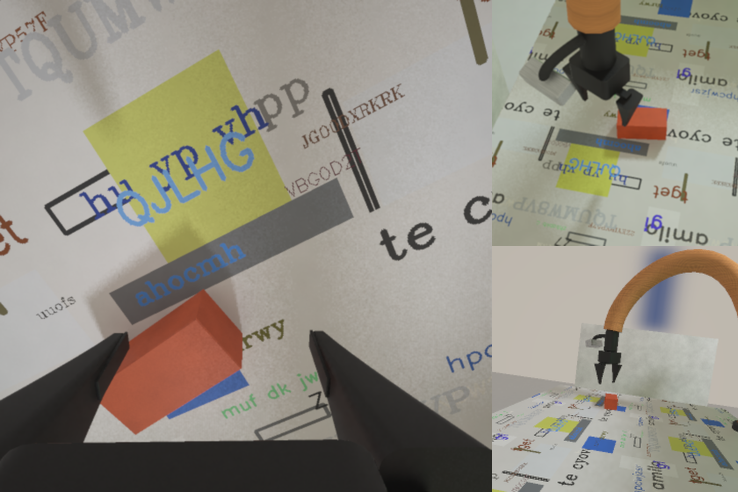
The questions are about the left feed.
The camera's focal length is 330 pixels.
Q: Quick one: the surface at x=156, y=250 or the surface at x=320, y=13, which is farther out from the camera?
A: surface at x=156, y=250
Q: Tell me the distance from the viewpoint to the block at x=174, y=363. (Unit: cm) Leave out the unit.
A: 17.4
Q: Using depth, how far is the surface at x=348, y=66 from the surface at x=186, y=386 (cm)? Leave out the unit.
A: 18.3
Q: How far does the camera sit from the surface at x=348, y=66 (cm)? Leave out the unit.
A: 16.0
Q: i need the depth for the surface at x=186, y=386
(Unit: cm) Leave out the unit.
A: 17.9
Q: Of the surface at x=413, y=221 and the surface at x=111, y=76, which one is farther from the camera?
A: surface at x=413, y=221
